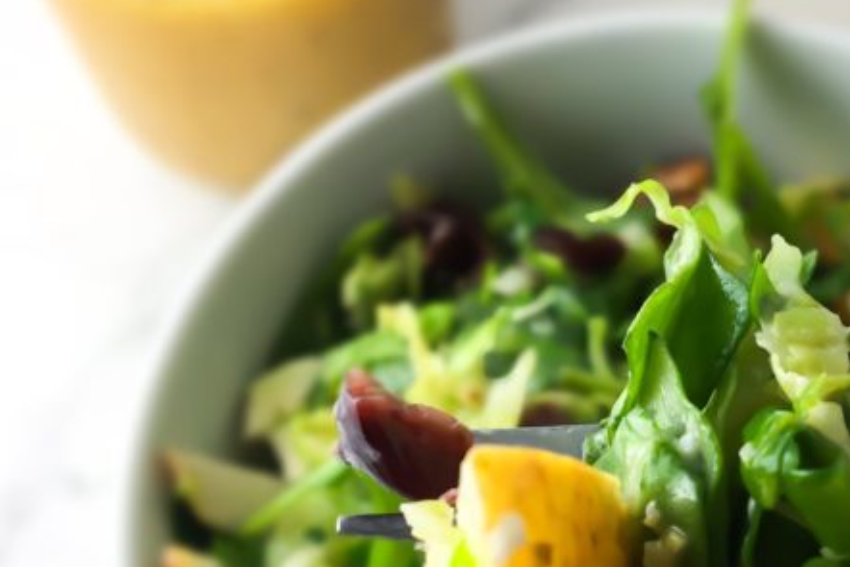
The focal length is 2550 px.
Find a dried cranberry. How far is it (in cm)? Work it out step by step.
Pixel: (399, 439)
Edge pixels: (337, 396), (458, 479)
Span in the image = sqrt((458 - 337)^2 + (479 - 396)^2) = 147 px
Physical span ≈ 1.5 cm
Depth = focal length * physical span / span in the image = 2550 * 1.5 / 147 = 26.0 cm
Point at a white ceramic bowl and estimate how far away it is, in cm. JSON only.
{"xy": [602, 147], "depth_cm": 39.2}
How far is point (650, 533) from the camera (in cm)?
26.8
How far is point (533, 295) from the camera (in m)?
0.37
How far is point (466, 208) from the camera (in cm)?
38.9
